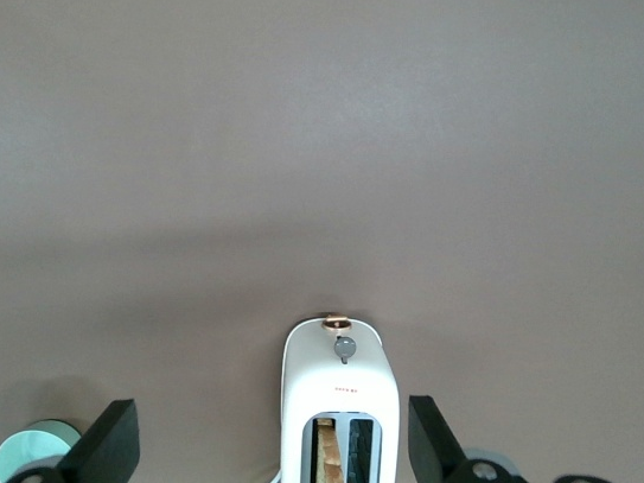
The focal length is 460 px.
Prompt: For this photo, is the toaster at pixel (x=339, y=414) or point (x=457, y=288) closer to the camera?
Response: the toaster at pixel (x=339, y=414)

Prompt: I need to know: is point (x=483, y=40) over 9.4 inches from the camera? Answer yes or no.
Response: yes

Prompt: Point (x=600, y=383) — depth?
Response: roughly 26.8 inches

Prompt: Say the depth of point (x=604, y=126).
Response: roughly 24.0 inches

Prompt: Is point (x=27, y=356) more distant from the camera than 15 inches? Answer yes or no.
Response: yes

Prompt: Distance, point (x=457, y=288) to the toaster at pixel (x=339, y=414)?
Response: roughly 10.0 inches

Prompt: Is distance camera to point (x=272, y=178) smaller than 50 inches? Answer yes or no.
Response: yes

